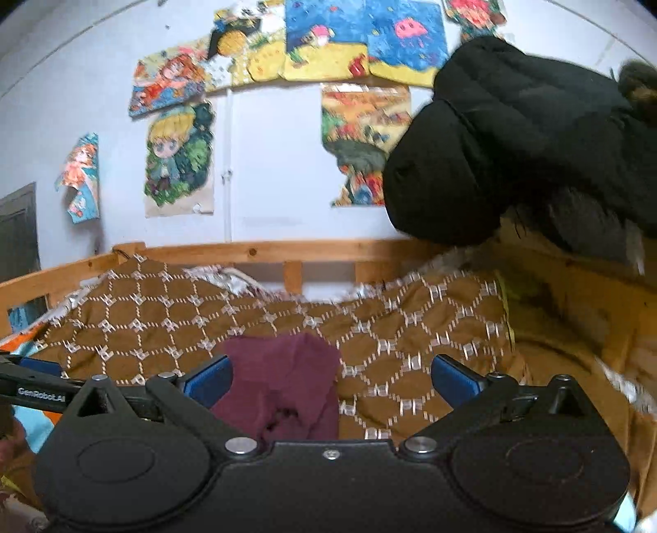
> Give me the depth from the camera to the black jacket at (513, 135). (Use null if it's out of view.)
I'd estimate 14.0 inches.
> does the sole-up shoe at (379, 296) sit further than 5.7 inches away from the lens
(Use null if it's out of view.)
null
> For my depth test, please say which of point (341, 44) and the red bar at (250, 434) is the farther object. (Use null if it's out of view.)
null
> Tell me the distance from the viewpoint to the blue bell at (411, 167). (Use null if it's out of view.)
null
